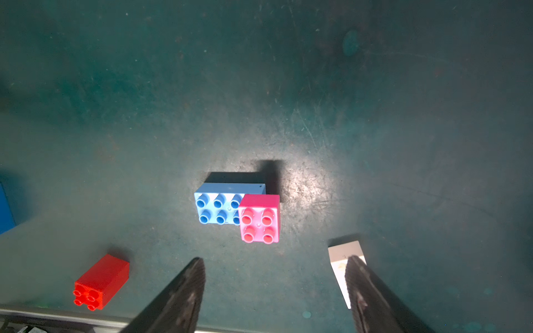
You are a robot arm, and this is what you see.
the light blue brick seen at (218, 206) depth along approach from fingertips (centimeters): 7.5
Euclidean distance to the pink brick seen at (259, 218) from fingertips (centimeters): 5.8
the light blue brick seen at (218, 206) left or right of hand: left
